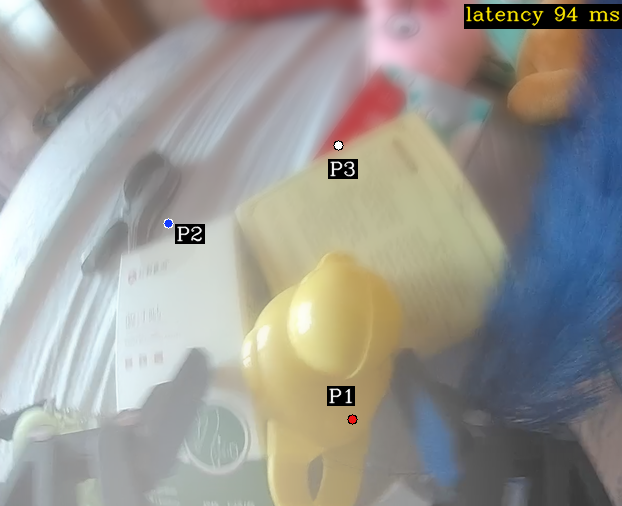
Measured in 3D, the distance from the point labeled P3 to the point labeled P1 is 12.7 cm.
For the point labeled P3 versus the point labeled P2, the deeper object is the point labeled P2.
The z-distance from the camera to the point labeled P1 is 9.3 cm.
